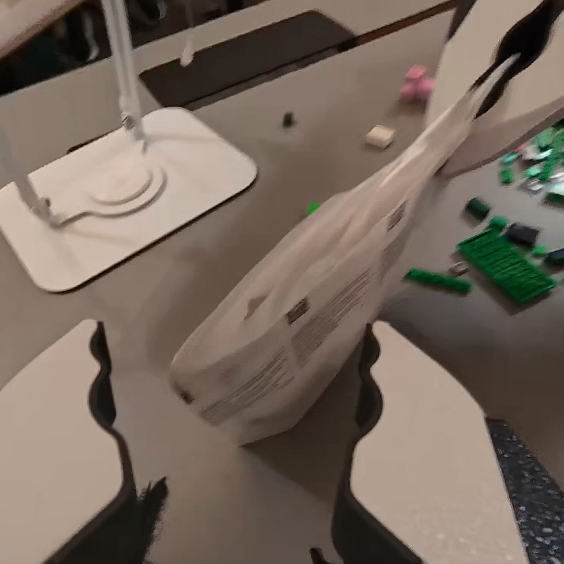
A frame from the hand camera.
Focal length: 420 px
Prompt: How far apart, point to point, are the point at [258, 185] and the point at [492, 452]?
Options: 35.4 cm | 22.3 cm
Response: 35.4 cm

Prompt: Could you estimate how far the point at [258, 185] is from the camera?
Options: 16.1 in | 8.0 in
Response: 16.1 in

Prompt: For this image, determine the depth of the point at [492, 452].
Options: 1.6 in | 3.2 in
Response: 3.2 in

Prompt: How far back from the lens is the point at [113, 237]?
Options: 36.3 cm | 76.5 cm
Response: 36.3 cm

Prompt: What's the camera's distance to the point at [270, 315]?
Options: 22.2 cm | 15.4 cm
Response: 15.4 cm

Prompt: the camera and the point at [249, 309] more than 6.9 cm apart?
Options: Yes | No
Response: Yes

